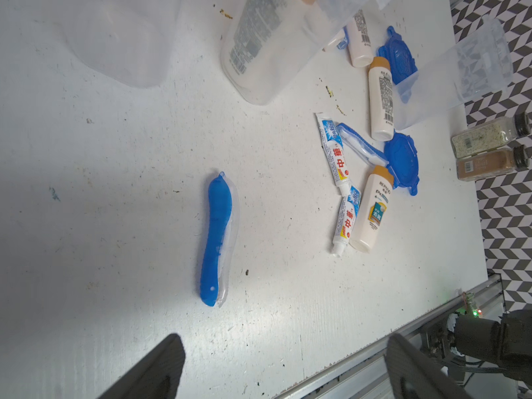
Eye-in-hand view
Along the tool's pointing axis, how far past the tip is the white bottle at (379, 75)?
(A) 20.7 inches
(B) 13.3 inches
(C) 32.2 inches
B
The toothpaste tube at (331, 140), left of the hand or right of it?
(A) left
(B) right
B
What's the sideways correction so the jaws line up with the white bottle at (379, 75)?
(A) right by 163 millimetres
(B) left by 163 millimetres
A
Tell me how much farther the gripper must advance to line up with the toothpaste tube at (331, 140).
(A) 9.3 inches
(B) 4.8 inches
A
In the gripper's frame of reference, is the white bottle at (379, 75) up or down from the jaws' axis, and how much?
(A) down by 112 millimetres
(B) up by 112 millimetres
B
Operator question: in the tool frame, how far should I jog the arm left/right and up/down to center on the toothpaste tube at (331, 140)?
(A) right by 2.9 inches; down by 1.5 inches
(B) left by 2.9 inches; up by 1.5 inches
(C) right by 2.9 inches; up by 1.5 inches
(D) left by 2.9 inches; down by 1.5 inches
C
